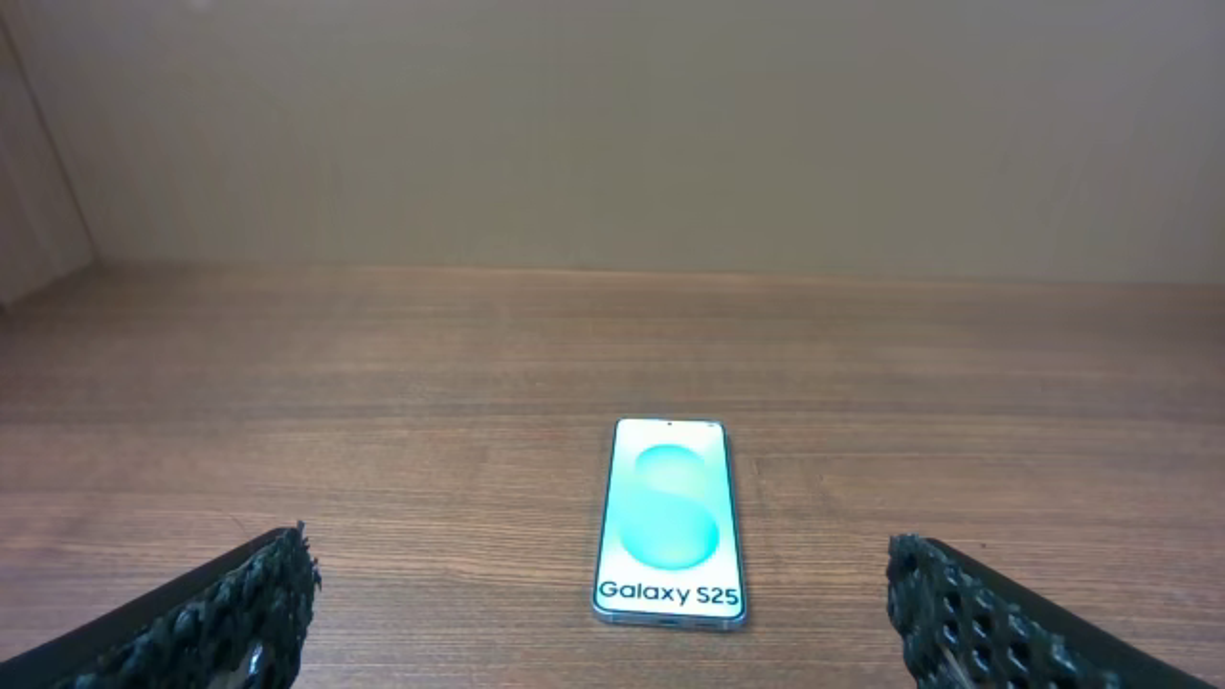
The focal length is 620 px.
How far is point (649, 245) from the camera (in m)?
0.614
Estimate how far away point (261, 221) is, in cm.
61.6
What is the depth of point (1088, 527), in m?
0.334
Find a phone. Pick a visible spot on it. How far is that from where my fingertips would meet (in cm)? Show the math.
Where the fingertips would meet: at (607, 565), depth ≈ 9.5 cm
Phone: at (670, 573), depth ≈ 29.5 cm
Forward = object depth - fingertip depth = 29.5 - 9.5 = 20.0 cm
Right of the fingertips ≈ 2.8 cm
Down from the fingertips ≈ 7.4 cm
Total distance = √(forward² + right² + down²) = √(20.0² + 2.8² + 7.4²) = 21.5 cm
